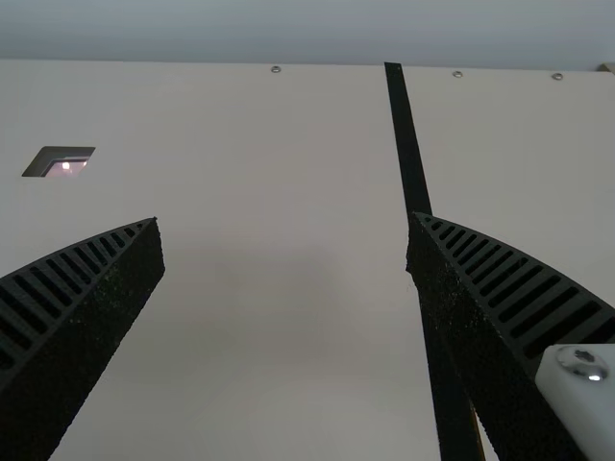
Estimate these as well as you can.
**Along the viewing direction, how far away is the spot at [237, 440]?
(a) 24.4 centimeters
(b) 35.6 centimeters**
a

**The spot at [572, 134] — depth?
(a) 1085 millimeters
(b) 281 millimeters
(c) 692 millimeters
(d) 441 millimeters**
d

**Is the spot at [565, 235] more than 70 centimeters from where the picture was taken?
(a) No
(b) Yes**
a

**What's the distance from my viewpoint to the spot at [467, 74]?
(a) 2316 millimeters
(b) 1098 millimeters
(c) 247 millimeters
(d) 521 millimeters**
d

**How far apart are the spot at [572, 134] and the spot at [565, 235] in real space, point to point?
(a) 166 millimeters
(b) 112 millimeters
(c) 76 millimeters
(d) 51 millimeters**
a

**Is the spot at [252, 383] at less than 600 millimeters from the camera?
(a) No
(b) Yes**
b

